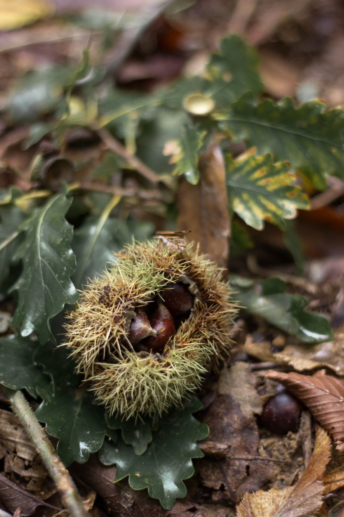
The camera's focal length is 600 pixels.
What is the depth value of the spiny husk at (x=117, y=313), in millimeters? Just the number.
231
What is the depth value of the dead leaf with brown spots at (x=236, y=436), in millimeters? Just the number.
255
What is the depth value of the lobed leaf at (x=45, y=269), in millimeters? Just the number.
260
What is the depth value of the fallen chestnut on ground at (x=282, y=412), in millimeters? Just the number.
257
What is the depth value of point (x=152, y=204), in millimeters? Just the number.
335
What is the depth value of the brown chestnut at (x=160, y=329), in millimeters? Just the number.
237
